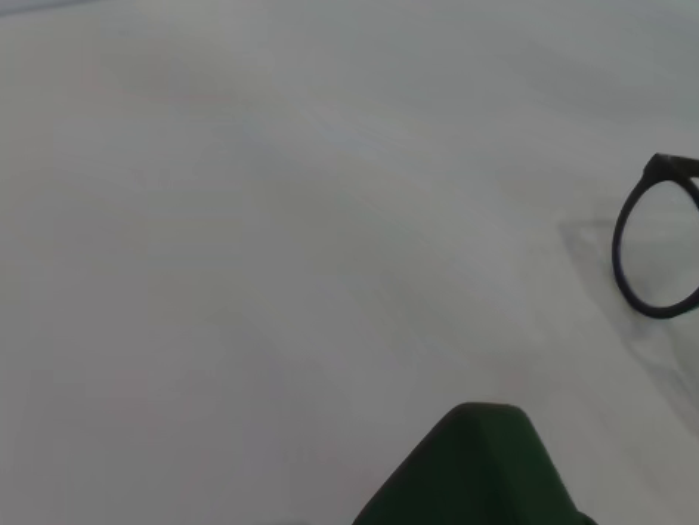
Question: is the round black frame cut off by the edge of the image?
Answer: Yes, it runs out of view on the right side.

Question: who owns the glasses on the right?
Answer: Can't tell from a photo.

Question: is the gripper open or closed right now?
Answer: Can't tell, since only a dark green tip shows at the bottom edge and not enough of the gripper is in view.

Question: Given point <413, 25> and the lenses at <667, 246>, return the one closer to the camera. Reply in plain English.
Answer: Should be the lenses at <667, 246>.

